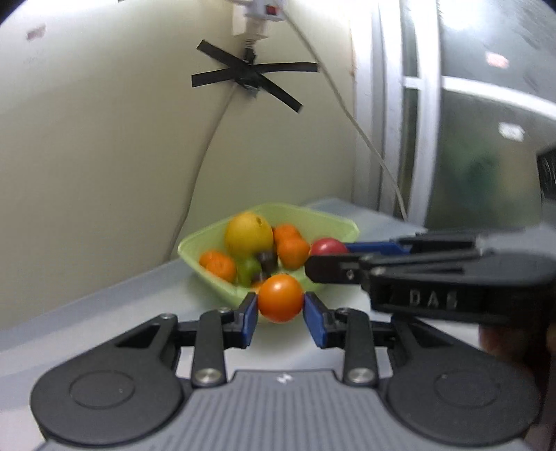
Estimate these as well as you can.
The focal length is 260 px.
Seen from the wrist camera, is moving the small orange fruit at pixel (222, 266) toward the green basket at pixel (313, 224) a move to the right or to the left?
right
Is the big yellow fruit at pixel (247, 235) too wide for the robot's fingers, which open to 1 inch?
yes
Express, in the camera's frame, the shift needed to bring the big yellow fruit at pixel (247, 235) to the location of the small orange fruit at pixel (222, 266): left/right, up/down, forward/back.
left: 1.0 inches, down: 1.4 inches and back: 1.0 inches
